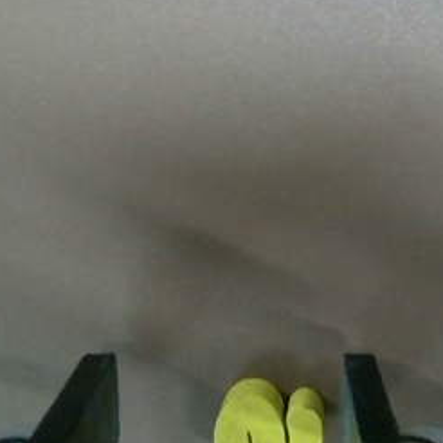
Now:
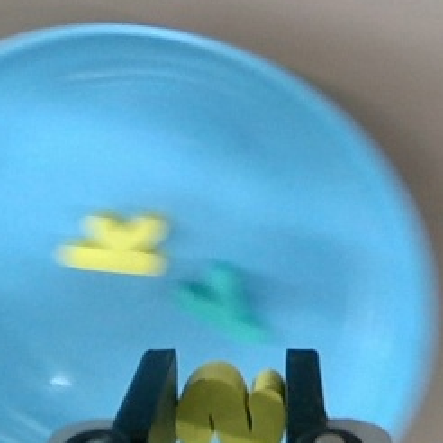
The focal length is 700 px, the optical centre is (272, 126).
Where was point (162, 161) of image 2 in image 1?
out of view
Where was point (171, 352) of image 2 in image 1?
on the gripper
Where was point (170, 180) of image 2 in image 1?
out of view
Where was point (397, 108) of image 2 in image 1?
out of view
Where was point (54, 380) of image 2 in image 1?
out of view
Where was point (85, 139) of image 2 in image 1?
out of view
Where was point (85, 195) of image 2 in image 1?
out of view
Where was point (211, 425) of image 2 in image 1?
moved
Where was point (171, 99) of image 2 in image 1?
out of view
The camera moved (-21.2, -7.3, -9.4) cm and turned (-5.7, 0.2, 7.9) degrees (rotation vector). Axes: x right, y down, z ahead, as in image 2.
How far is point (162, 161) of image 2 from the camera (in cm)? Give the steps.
Match in image 1: out of view, so can't triangulate
Depth by eye ≈ 23.7 cm
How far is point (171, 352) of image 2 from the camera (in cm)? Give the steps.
Match in image 1: it moves with the camera, so can't triangulate
Depth by eye ≈ 16.3 cm
